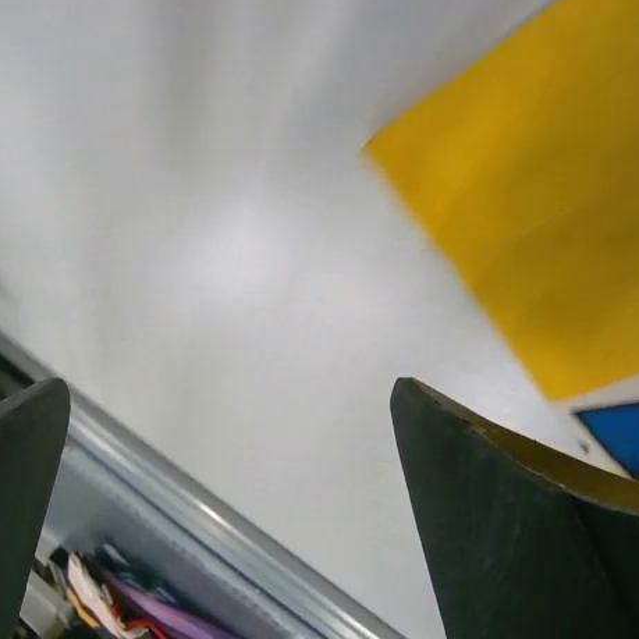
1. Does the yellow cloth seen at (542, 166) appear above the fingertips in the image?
yes
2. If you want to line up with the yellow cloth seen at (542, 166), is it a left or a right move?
right
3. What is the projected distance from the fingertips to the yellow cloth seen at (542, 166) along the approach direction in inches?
1 inch
